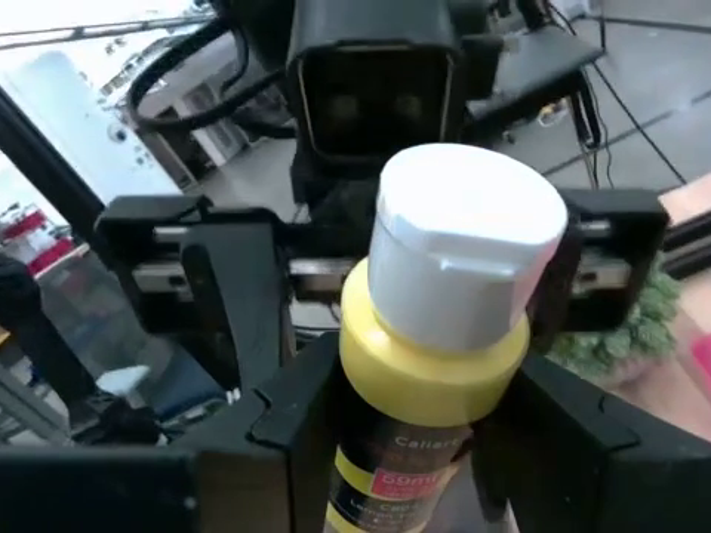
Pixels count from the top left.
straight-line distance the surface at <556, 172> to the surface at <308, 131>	298.5 cm.
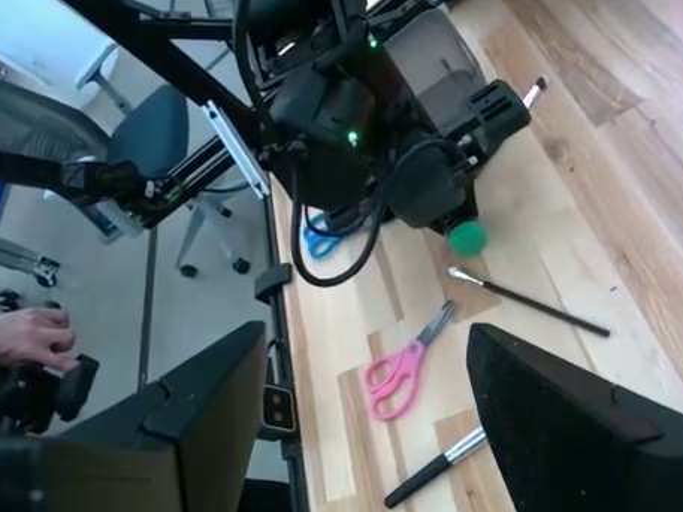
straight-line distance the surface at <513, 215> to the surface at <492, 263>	4.9 cm.
